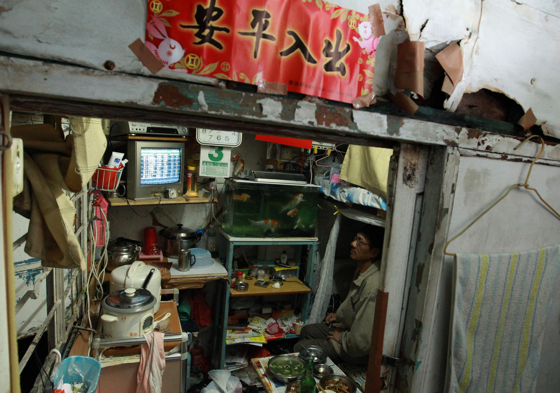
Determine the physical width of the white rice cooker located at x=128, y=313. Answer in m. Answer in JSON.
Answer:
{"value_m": 0.249}
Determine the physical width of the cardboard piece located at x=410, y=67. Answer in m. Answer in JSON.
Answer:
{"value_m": 0.067}
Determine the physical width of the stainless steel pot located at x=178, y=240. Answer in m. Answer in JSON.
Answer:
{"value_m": 0.249}
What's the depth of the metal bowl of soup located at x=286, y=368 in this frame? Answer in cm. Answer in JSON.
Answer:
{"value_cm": 209.6}
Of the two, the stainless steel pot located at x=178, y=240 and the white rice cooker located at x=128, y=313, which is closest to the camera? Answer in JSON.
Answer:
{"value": "white rice cooker"}
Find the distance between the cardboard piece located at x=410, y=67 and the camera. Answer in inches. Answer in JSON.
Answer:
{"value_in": 39.6}
